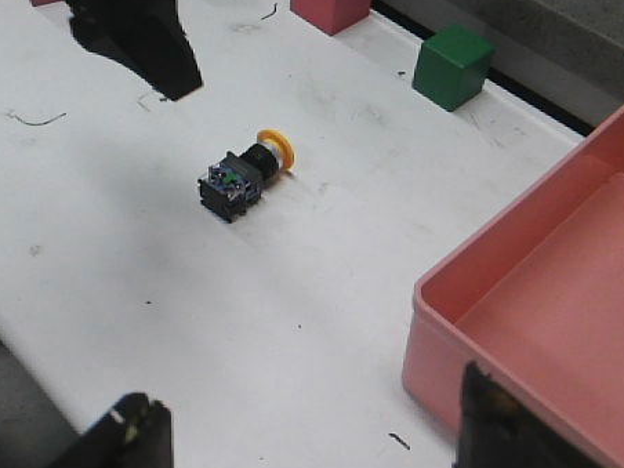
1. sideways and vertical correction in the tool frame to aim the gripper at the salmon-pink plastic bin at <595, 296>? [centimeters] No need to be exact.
Move the gripper 21 cm right and 14 cm down.
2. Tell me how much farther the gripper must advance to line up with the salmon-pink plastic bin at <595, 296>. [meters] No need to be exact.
Still 0.36 m.
